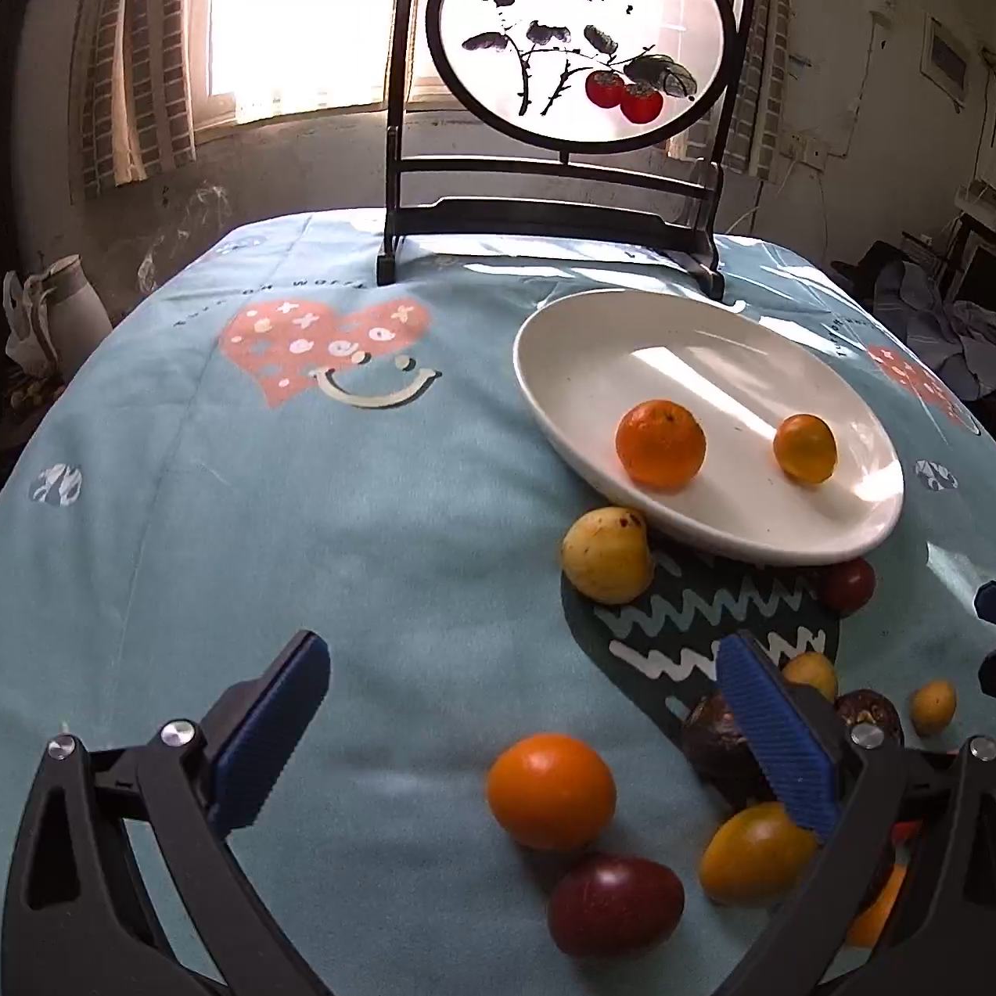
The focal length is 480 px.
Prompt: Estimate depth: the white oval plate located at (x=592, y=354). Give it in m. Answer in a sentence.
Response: The white oval plate located at (x=592, y=354) appears at a camera distance of 0.314 meters.

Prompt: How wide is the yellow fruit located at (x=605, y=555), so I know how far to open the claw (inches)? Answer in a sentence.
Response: The physical width of the yellow fruit located at (x=605, y=555) comes out to 1.4 inches.

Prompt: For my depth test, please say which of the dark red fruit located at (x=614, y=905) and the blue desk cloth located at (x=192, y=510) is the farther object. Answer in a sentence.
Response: Out of the dark red fruit located at (x=614, y=905) and the blue desk cloth located at (x=192, y=510), the one further from the camera is the blue desk cloth.

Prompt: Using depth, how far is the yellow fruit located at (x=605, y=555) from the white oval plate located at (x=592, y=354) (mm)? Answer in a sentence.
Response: In the real scene, the yellow fruit located at (x=605, y=555) and the white oval plate located at (x=592, y=354) are separated by 180 millimeters, point to point.

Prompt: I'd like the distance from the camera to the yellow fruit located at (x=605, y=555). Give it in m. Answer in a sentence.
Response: The z-distance from the camera to the yellow fruit located at (x=605, y=555) is 0.180 meters.

